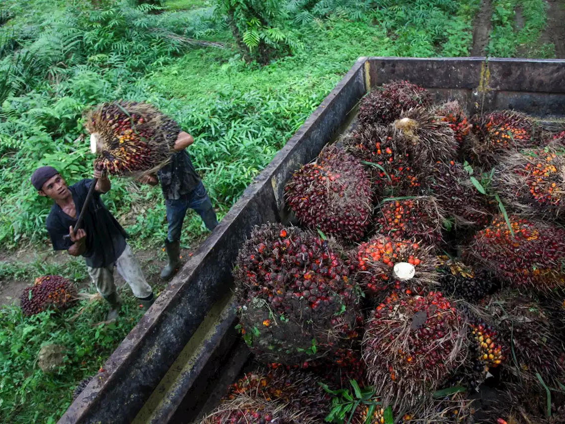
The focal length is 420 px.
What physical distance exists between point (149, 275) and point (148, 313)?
8.74ft

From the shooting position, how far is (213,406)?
2.14 metres

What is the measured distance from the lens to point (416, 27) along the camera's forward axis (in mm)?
8367

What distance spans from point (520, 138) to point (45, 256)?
4991mm

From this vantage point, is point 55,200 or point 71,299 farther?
point 71,299

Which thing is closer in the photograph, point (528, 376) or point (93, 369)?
point (528, 376)

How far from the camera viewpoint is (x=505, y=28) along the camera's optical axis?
8172mm

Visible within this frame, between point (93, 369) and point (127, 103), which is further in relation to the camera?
point (93, 369)

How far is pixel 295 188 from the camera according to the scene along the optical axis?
2.74m

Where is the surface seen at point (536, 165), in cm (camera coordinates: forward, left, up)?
(255, -155, 28)

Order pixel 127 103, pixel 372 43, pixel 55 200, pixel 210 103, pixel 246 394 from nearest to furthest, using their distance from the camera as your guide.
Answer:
pixel 246 394 → pixel 127 103 → pixel 55 200 → pixel 210 103 → pixel 372 43

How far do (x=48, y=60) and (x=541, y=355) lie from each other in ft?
29.3

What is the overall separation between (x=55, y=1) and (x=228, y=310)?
1275 centimetres

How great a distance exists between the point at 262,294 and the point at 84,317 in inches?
113

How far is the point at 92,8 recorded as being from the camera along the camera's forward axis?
9296 mm

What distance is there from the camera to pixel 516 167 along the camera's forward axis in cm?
266

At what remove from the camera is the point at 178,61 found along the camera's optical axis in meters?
8.23

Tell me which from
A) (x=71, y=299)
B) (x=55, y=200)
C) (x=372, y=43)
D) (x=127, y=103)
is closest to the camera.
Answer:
(x=127, y=103)

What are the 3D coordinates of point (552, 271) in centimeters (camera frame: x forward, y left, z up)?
(224, -145, -32)

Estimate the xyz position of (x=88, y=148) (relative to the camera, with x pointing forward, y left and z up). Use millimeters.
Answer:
(5846, 2652, 862)

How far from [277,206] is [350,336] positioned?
1.05 meters

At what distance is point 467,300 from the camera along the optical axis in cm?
242

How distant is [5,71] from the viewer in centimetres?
764
